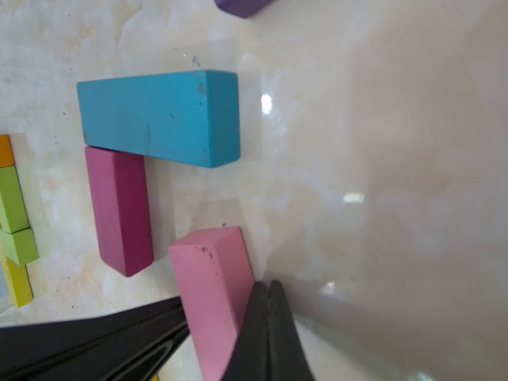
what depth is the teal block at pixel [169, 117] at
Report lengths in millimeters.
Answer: 91 mm
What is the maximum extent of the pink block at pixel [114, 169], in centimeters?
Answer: 5.7 cm
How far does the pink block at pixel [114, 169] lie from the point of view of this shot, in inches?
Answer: 4.7 in
